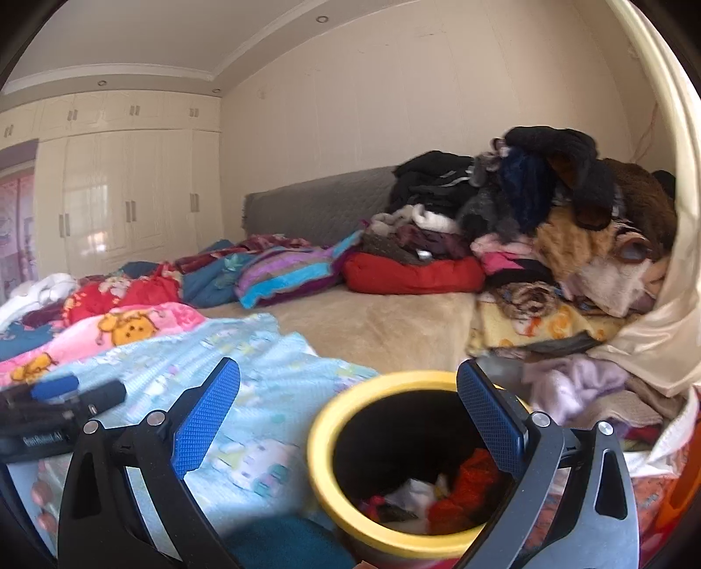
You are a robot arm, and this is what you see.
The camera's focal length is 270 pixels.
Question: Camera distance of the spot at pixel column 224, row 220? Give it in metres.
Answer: 3.047 m.

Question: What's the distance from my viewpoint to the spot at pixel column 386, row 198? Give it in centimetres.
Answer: 158.3 cm.

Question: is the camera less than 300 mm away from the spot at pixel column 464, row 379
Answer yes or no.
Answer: Yes.

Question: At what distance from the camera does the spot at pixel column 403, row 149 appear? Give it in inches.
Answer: 65.5 in.

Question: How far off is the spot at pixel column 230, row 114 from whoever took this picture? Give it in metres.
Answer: 2.586 m.

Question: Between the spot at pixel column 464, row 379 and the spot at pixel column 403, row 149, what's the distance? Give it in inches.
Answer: 74.1 in.

